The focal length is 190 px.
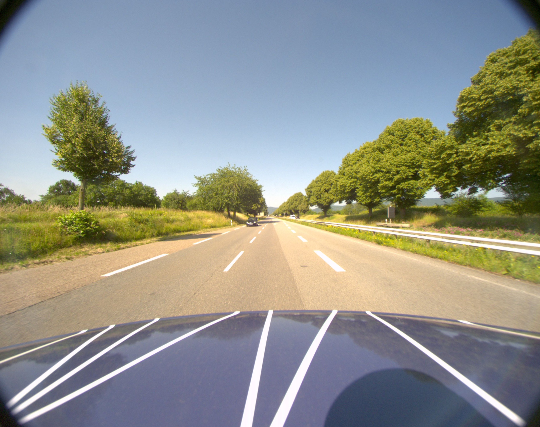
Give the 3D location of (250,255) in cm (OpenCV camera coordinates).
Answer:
(-90, 172, 812)

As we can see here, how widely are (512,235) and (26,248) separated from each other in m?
28.1

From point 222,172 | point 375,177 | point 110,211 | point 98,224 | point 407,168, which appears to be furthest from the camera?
point 222,172

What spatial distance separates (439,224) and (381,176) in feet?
30.3

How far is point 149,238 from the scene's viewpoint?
14349 millimetres

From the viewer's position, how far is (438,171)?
18.2 metres

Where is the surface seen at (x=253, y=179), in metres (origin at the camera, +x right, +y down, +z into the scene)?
(-3.60, -7.53, 39.30)

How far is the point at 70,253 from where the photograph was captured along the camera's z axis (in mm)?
9004

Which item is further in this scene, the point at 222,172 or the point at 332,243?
the point at 222,172

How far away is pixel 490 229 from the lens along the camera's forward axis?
18.0 metres

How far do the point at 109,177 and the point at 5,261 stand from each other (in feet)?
18.0

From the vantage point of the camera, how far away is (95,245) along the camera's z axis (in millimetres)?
10539

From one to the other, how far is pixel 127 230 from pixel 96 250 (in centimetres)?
382

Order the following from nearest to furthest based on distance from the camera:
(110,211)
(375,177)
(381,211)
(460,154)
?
(460,154) < (110,211) < (375,177) < (381,211)

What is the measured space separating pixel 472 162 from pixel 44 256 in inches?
1116

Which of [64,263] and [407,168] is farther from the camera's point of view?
[407,168]

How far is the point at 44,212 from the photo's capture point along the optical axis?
13544mm

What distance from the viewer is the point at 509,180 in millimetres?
16379

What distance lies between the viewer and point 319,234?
15461 millimetres

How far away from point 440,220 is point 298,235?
72.3 feet

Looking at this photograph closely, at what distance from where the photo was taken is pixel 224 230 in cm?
2296

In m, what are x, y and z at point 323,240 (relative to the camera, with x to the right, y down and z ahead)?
(3.34, 1.55, 12.06)
